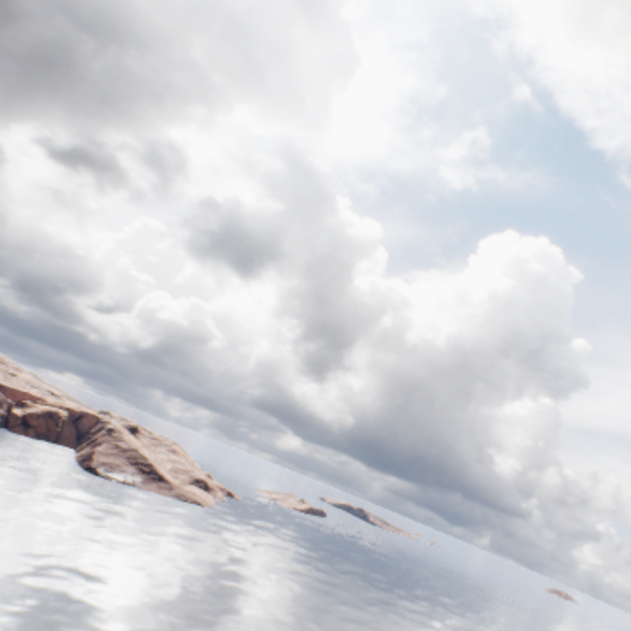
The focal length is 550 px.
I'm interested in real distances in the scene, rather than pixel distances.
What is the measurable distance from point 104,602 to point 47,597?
5.55 meters

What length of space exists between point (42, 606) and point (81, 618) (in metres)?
3.53

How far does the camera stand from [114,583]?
64126 mm

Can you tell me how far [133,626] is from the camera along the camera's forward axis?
54154 millimetres

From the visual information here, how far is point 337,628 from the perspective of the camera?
247 ft

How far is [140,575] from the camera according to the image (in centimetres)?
7000

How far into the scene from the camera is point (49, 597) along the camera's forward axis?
54.8 meters

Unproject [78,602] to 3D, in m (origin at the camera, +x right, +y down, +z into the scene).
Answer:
(-22.39, 28.51, 55.71)

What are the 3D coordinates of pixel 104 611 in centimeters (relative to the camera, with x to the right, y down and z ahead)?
(-2009, 2956, 5564)

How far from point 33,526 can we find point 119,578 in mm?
15714

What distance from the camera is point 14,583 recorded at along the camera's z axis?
55490mm

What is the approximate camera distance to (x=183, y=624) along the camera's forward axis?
58.5m

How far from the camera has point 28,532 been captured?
7210 cm

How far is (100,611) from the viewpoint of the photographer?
2180 inches

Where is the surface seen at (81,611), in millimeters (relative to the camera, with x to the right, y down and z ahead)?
(-21451, 28521, 54013)
